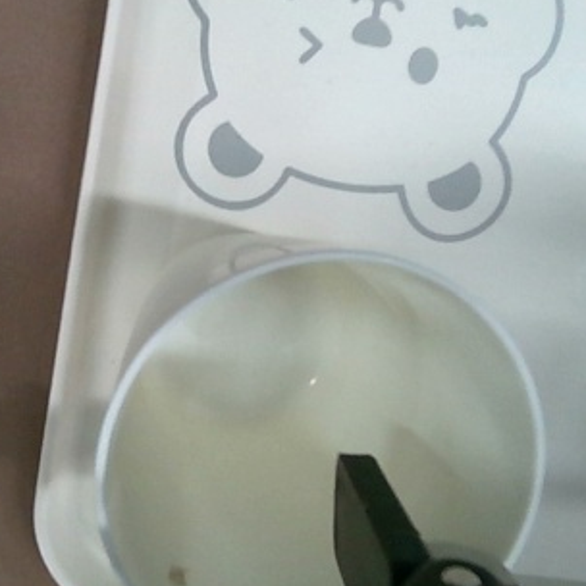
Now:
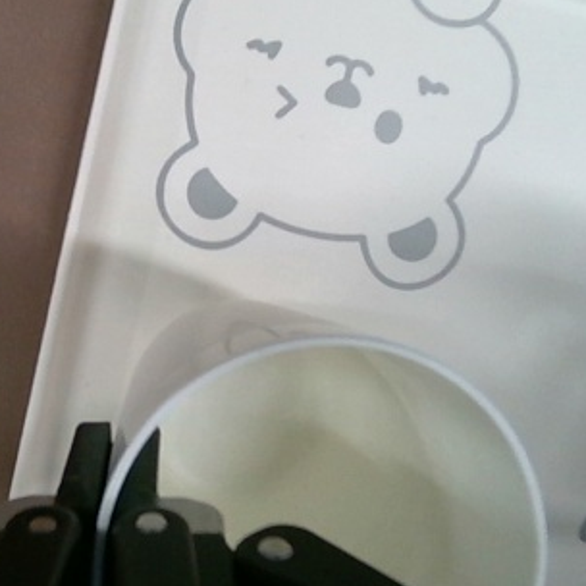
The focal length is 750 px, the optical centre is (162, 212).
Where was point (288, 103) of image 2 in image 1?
[312, 45]
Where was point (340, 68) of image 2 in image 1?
[367, 4]
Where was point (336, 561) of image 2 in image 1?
on the gripper
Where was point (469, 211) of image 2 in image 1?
[515, 153]
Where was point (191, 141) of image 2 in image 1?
[210, 94]
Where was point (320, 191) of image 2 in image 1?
[352, 140]
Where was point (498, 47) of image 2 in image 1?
out of view
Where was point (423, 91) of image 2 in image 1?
[459, 24]
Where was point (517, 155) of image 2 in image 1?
[565, 88]
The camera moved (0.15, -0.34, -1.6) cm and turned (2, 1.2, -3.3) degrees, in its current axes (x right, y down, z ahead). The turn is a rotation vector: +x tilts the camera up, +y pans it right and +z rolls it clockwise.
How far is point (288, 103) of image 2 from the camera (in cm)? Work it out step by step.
Match in image 1: (312, 45)
Lens distortion: small
Without the rotation = (312, 45) rotated by (-2, -1.2, 3.3) degrees = (303, 81)
Disparity in y = 81 - 103 = -22 px
Pixels from centre = 81 - 212 = -131 px
Depth = (focal length · move down - pixels from centre · move ahead) / disparity = (750 · (-0.34) - (-131) · (-1.6)) / (-22) = (-255 - 209.6) / (-22) = -464.6 / (-22) = 21.1 cm
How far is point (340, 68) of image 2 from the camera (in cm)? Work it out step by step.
Match in image 1: (367, 4)
Lens distortion: small
Without the rotation = (367, 4) rotated by (-2, -1.2, 3.3) degrees = (359, 44)
Disparity in y = 44 - 68 = -24 px
Pixels from centre = 44 - 212 = -168 px
Depth = (focal length · move down - pixels from centre · move ahead) / disparity = (750 · (-0.34) - (-168) · (-1.6)) / (-24) = (-255 - 268.8) / (-24) = -523.8 / (-24) = 21.8 cm
